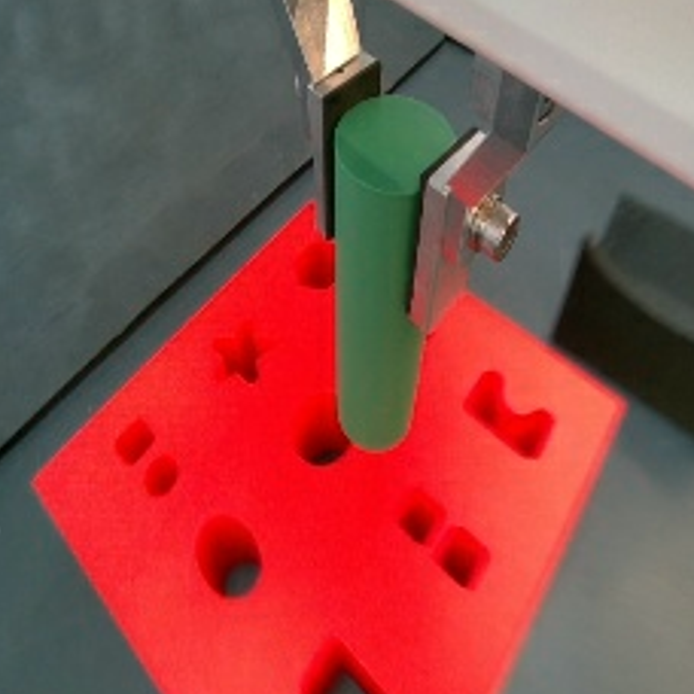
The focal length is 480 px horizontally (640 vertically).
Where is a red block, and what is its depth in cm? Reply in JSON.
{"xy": [418, 576], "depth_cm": 22.0}
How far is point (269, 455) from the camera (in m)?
0.253
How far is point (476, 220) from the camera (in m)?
0.113
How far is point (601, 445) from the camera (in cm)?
24.7
